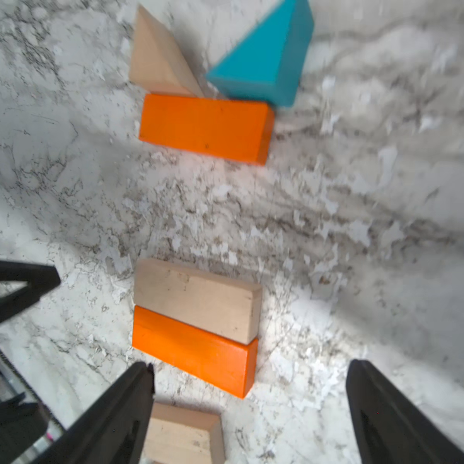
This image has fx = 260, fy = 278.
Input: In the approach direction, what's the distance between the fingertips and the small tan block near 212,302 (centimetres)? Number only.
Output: 5.6
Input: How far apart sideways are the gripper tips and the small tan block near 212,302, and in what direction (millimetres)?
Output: 19 left
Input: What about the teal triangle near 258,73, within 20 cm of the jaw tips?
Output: Yes.
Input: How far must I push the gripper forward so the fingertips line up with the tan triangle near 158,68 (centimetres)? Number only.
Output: 10.5
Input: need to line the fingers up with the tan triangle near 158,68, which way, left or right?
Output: left
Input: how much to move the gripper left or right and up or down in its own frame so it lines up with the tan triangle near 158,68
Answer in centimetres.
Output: 4.9 left and 9.9 up
